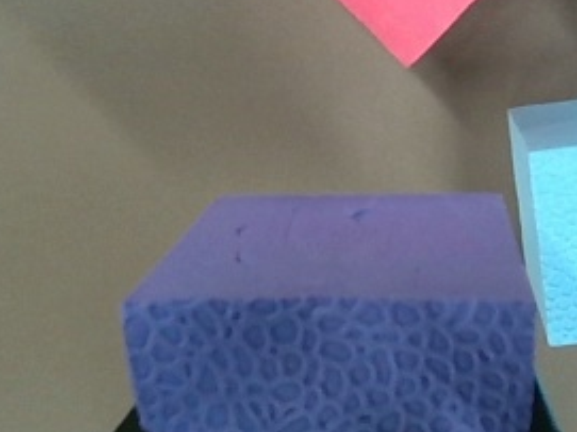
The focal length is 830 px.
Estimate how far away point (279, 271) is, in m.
0.134
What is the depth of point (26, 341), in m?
0.312
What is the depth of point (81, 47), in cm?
29.0
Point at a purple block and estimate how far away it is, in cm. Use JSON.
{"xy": [335, 345], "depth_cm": 12.2}
